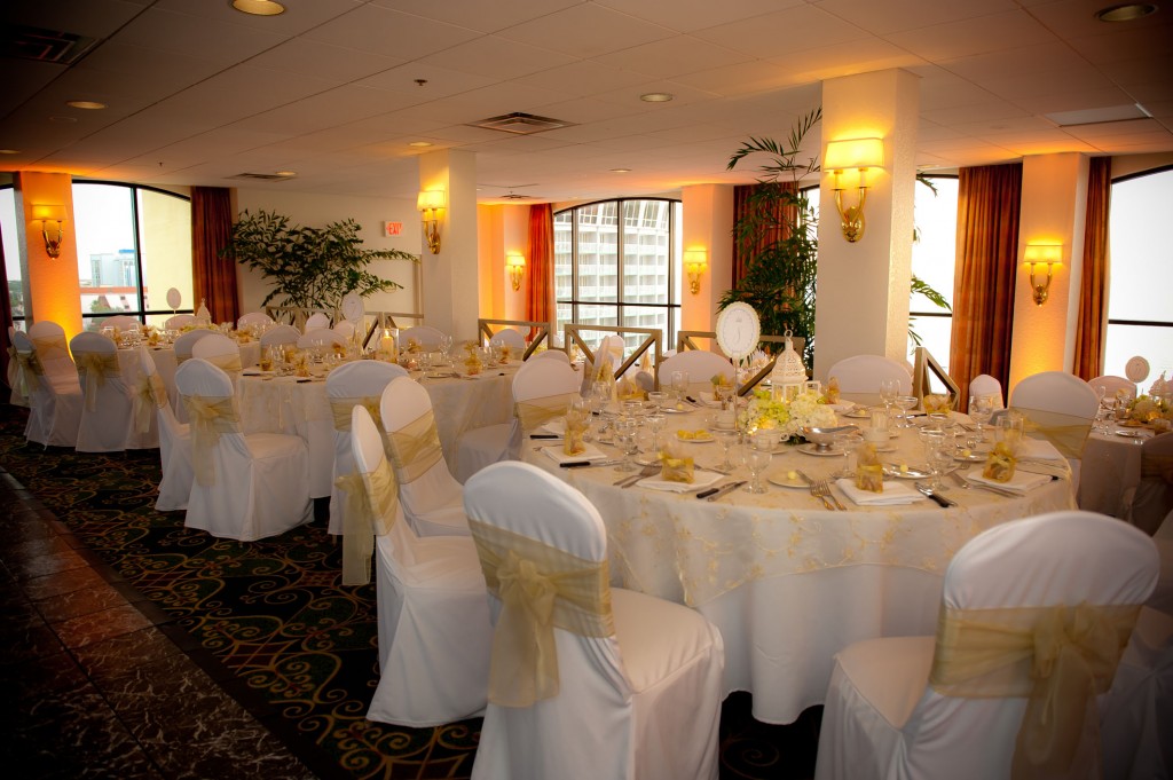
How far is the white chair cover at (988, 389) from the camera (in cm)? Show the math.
Edge pixels: (968, 391), (1002, 391)
Actual size across the view: about 29.0 cm
Apparent size = 1002 - 968 = 34 px
Focal length: about 770 px
Depth = focal length * actual size / apparent size = 770 * 29.0 / 34 = 656.8 cm
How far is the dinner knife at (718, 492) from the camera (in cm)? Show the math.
Edge pixels: (698, 499), (745, 480)
Actual size across the view: about 16.9 cm
Apparent size = sqrt((745 - 698)^2 + (499 - 480)^2) = 51 px
Depth = focal length * actual size / apparent size = 770 * 16.9 / 51 = 255.2 cm
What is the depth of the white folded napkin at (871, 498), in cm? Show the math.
Edge pixels: (839, 490), (925, 496)
Actual size across the view: about 27.6 cm
Apparent size = sqrt((925 - 839)^2 + (496 - 490)^2) = 86 px
Depth = focal length * actual size / apparent size = 770 * 27.6 / 86 = 247.1 cm
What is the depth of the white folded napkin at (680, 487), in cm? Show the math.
Edge pixels: (636, 486), (724, 475)
Actual size across the view: about 30.4 cm
Apparent size = sqrt((724 - 636)^2 + (486 - 475)^2) = 89 px
Depth = focal length * actual size / apparent size = 770 * 30.4 / 89 = 263.0 cm
